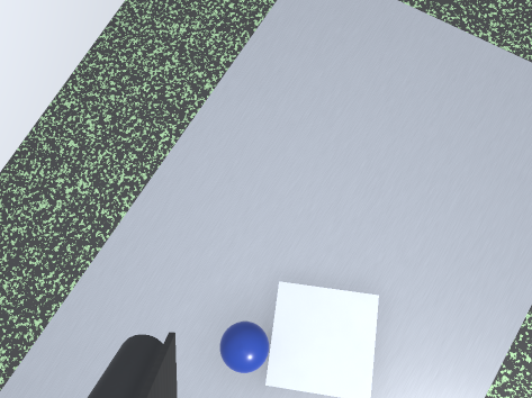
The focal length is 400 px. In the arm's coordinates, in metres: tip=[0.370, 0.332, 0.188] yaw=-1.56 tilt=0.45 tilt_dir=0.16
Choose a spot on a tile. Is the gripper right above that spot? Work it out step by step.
Tile: at (323, 341)
Spot straight below the gripper: (319, 323)
Offset right in the picture: about 0.002 m
Offset up in the picture: about -0.014 m
Picture right, in the arm's axes = (cos(yaw), sin(yaw)) = (cos(-1.56), sin(-1.56)) = (0.011, -1.000)
Picture up, in the arm's axes = (-sin(yaw), cos(yaw)) = (1.000, 0.011)
Move = offset right * picture right + offset up * picture up = 0.002 * (0.011, -1.000) + (-0.014) * (1.000, 0.011) = (-0.014, -0.002) m
New position = tip + move = (0.370, 0.332) + (-0.014, -0.002) = (0.356, 0.330) m
Length of the move = sqrt((-0.014)^2 + (-0.002)^2) = 0.014 m
Lined up (within 0.02 m)? 0.014 < 0.02, so yes
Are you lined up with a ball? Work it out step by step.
Ball: at (244, 346)
Spot straight below the gripper: (319, 323)
Offset right in the picture: about -0.059 m
Offset up in the picture: about -0.017 m
Picture right, in the arm's axes = (cos(yaw), sin(yaw)) = (cos(-1.56), sin(-1.56)) = (0.011, -1.000)
Picture up, in the arm's axes = (-sin(yaw), cos(yaw)) = (1.000, 0.011)
Move = offset right * picture right + offset up * picture up = -0.059 * (0.011, -1.000) + (-0.017) * (1.000, 0.011) = (-0.018, 0.059) m
New position = tip + move = (0.370, 0.332) + (-0.018, 0.059) = (0.352, 0.391) m
Length of the move = sqrt((-0.018)^2 + 0.059^2) = 0.062 m
Lined up (within 0.02 m)? 0.062 >= 0.02, so no
